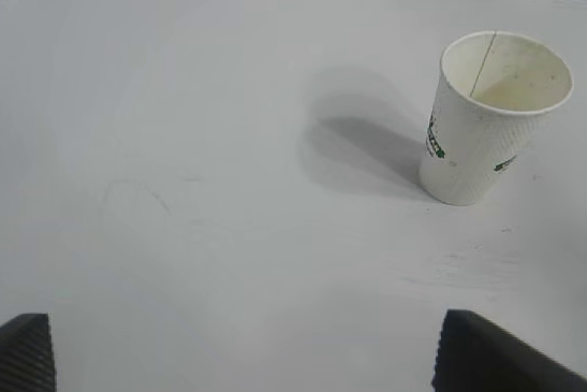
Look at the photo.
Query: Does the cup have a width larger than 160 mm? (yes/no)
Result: no
